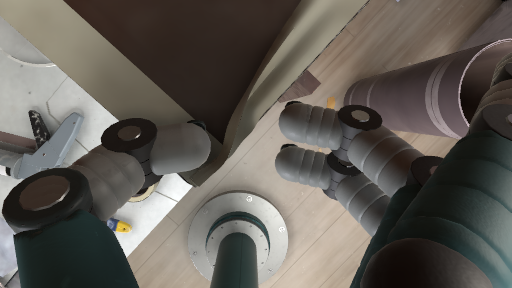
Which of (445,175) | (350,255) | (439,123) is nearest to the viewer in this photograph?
(445,175)

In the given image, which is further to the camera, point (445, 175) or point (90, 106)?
point (90, 106)

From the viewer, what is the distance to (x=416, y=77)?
0.839 meters

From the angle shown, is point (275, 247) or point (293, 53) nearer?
point (293, 53)

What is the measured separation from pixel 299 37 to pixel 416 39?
153.9 cm

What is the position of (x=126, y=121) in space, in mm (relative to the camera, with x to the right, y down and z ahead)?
(-51, -9, 122)

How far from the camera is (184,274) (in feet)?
4.983

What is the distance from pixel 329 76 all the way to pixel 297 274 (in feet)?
3.215

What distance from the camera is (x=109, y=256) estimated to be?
0.265 ft

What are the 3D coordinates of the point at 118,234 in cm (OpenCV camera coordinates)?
(-31.7, 20.9, 70.9)

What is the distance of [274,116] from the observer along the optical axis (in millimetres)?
1447

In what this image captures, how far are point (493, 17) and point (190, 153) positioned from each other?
5.780 feet

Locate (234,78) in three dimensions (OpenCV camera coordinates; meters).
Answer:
(-0.010, -0.030, 0.143)

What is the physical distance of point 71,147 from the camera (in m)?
0.686

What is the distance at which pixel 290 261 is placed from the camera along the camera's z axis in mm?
1524

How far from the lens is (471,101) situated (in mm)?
915

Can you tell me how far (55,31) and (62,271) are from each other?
0.113 m

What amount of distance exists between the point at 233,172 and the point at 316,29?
4.435ft

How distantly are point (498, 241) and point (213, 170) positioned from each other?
10.8 cm

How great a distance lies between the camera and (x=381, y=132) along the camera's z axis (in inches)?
4.14

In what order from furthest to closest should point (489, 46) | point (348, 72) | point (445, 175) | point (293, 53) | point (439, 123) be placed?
point (348, 72) → point (439, 123) → point (489, 46) → point (293, 53) → point (445, 175)

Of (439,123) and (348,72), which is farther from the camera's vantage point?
(348,72)

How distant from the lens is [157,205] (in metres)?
0.704
